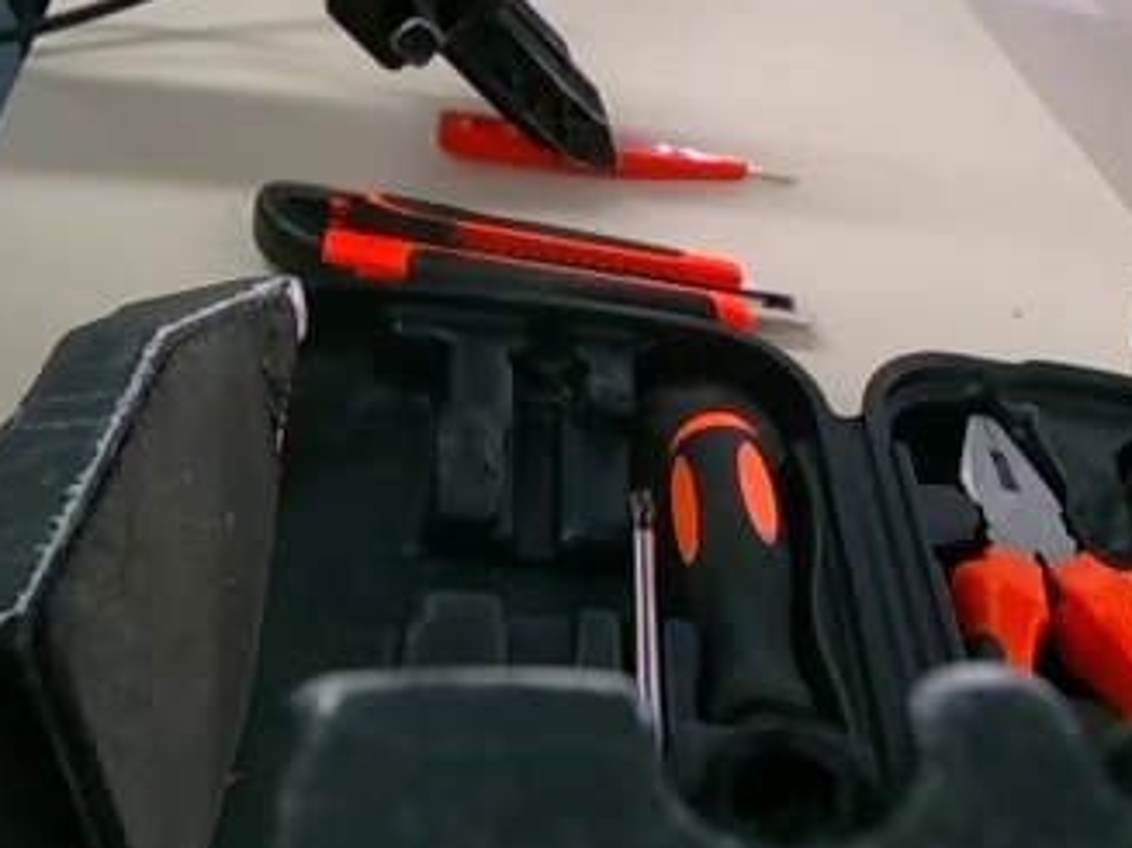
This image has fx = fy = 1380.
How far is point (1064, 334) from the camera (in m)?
0.430
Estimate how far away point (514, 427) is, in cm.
31.3
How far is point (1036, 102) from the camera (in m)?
0.586
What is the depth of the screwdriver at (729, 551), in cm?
28.1
